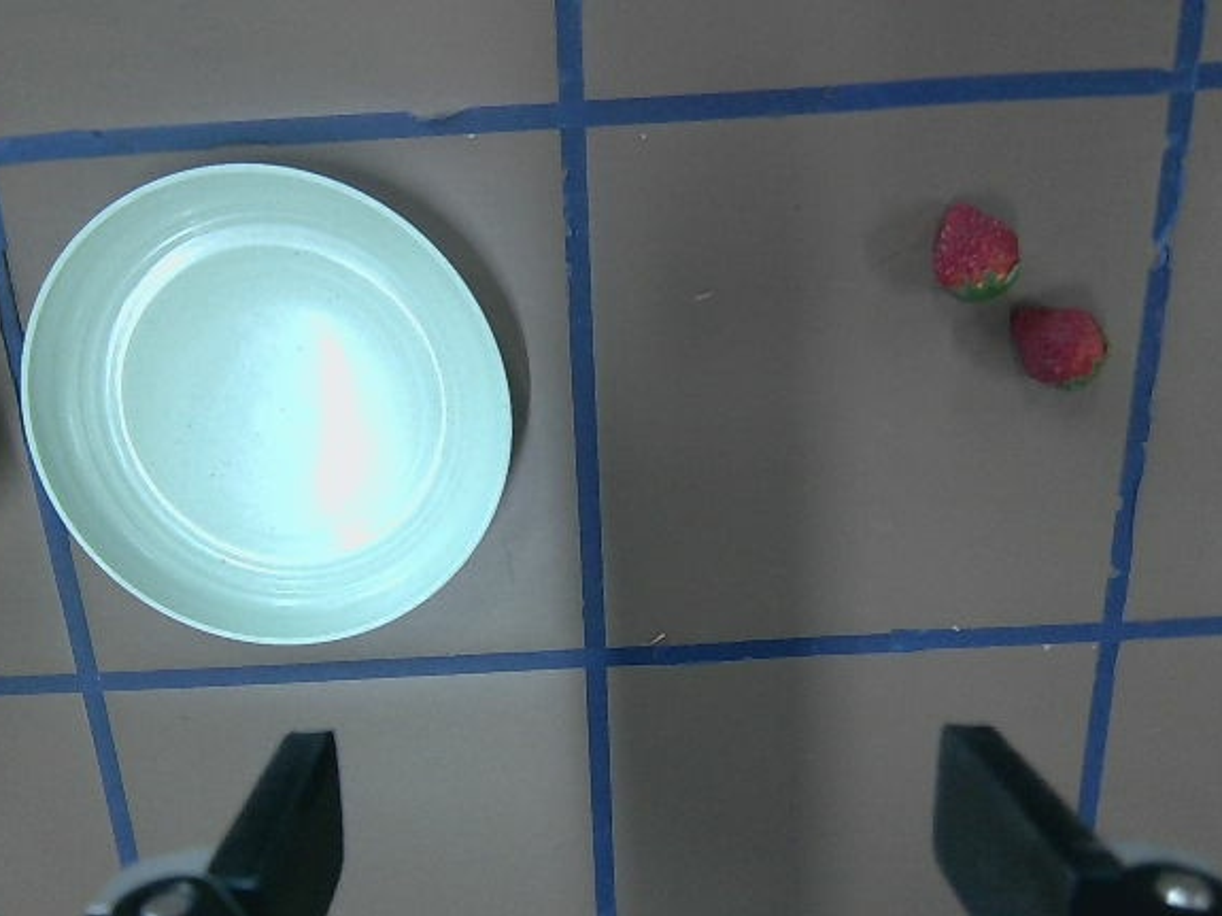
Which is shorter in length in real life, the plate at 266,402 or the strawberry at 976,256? The strawberry
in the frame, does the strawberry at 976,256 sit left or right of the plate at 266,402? Right
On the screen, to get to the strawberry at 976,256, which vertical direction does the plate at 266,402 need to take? Up
